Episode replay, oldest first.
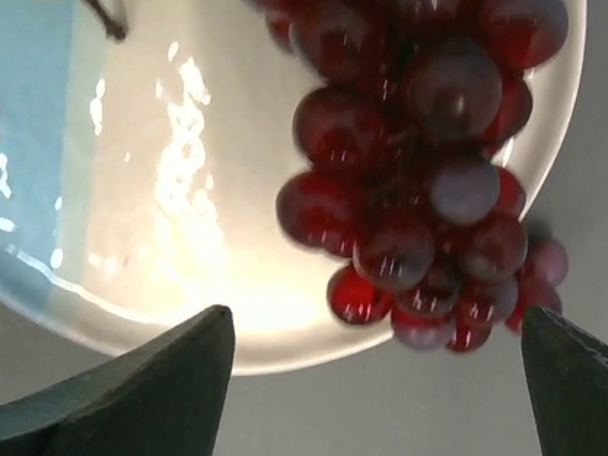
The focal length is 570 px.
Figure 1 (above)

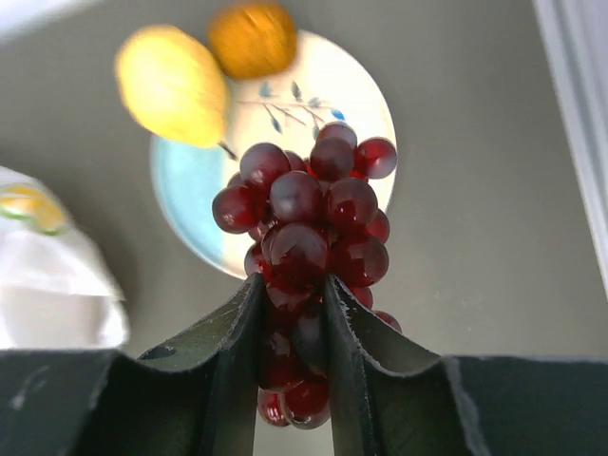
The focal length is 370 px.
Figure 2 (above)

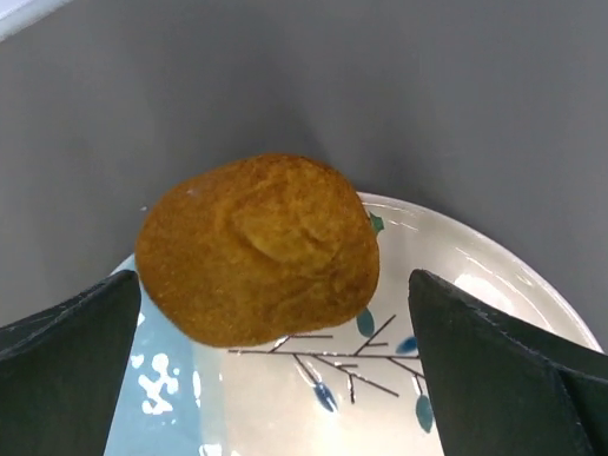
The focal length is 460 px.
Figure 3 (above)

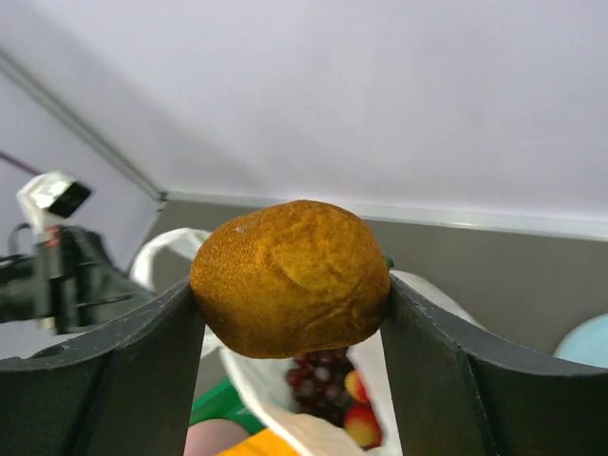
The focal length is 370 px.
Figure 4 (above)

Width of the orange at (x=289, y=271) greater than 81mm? no
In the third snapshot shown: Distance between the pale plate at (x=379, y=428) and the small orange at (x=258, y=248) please 95mm
